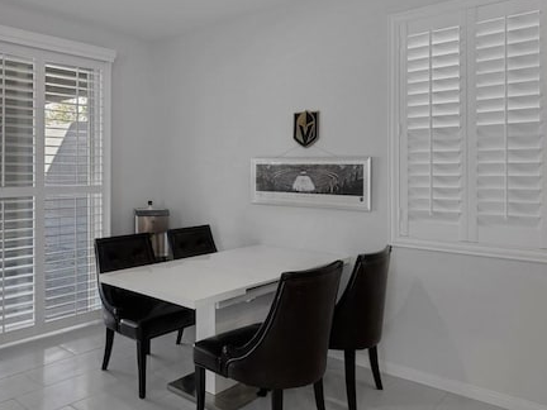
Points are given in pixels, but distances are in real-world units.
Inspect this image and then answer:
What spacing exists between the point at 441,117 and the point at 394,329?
1456 mm

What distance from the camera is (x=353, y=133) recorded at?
3450mm

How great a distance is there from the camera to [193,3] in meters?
3.79

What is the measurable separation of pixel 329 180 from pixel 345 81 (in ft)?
2.37

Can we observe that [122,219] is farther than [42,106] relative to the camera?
Yes

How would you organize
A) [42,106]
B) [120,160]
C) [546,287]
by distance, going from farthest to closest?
1. [120,160]
2. [42,106]
3. [546,287]

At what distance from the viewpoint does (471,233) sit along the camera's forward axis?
294cm

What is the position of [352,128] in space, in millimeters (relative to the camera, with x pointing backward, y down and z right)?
(-3454, -552, 569)

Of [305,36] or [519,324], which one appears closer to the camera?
[519,324]

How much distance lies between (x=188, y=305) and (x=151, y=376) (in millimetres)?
1207

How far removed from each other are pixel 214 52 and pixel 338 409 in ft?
10.4

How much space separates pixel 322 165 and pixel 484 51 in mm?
1289

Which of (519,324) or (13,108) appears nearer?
(519,324)

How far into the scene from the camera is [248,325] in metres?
3.01

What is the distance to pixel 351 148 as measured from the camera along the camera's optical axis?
347 cm

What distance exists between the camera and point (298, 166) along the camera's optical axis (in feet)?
12.2

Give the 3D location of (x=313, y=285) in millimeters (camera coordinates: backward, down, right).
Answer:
(-2230, 379, 186)

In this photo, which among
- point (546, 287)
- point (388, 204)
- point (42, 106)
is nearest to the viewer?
point (546, 287)

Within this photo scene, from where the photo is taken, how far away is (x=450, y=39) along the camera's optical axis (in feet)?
9.88

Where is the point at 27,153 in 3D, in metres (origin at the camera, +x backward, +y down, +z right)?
(-3.84, -0.42, -2.03)

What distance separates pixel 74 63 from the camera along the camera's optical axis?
4126 millimetres

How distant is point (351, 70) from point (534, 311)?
197 centimetres

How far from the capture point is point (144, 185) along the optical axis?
4802 millimetres
